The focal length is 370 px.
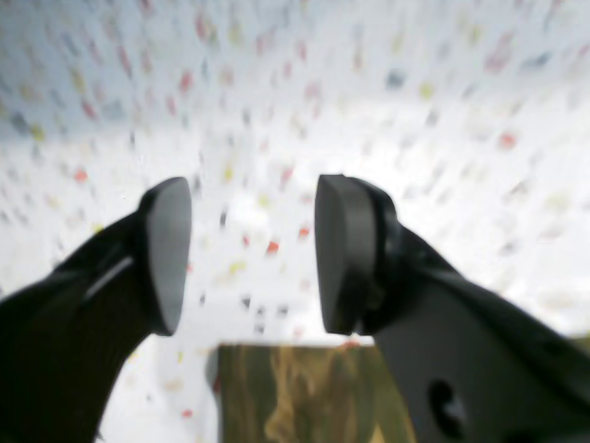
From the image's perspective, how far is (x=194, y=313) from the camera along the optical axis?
242 mm

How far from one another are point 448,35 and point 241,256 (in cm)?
21.1

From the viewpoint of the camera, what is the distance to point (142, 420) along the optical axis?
230 millimetres

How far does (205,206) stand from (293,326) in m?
0.103

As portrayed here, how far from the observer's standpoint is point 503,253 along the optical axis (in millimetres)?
231

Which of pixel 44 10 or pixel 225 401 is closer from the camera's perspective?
pixel 225 401

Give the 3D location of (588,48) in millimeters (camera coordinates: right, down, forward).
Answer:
(191, -113, 258)

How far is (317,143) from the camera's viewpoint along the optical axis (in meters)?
0.261

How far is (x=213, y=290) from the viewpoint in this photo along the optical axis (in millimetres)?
244

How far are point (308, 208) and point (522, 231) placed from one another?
0.422 ft

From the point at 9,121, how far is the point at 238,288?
244mm

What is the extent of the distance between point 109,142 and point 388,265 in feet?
0.872

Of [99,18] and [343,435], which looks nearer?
[343,435]

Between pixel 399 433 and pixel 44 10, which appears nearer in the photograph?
pixel 399 433

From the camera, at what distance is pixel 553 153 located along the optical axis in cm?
24.2

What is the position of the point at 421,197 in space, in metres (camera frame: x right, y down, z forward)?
(0.080, -0.015, 0.244)

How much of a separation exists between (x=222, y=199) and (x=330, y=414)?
0.504 feet

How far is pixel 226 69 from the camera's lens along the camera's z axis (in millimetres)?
284

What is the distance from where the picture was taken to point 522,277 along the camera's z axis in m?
0.226

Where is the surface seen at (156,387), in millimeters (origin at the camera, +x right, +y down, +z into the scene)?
(-92, 109, 234)

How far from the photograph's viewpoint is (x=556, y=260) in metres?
0.226
